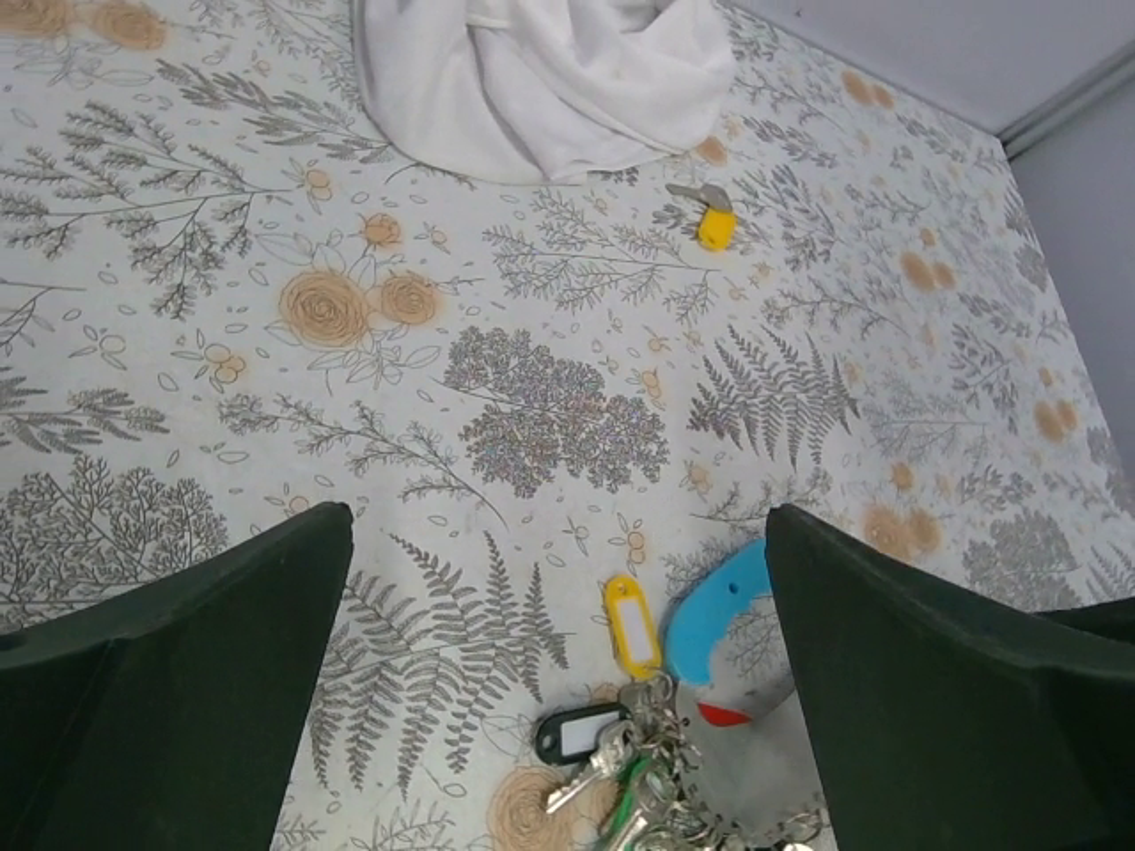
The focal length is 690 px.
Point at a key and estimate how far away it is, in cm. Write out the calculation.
Location: (621, 740)
Opposite edges: (549, 815), (635, 728)
Span in pixels = sqrt((635 - 549)**2 + (815 - 728)**2) = 122 px
Physical span ~ 5.3 cm
Distance = focal length * physical span / span in pixels = 690 * 5.3 / 122 = 30.0 cm
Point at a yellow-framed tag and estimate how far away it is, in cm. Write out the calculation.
Location: (625, 601)
Opposite edges: (620, 575), (644, 677)
Span in pixels = sqrt((644 - 620)**2 + (677 - 575)**2) = 105 px
Physical span ~ 4.8 cm
Distance = focal length * physical span / span in pixels = 690 * 4.8 / 105 = 31.5 cm
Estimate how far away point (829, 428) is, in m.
0.45
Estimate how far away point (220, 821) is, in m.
0.10
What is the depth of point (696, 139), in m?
0.47
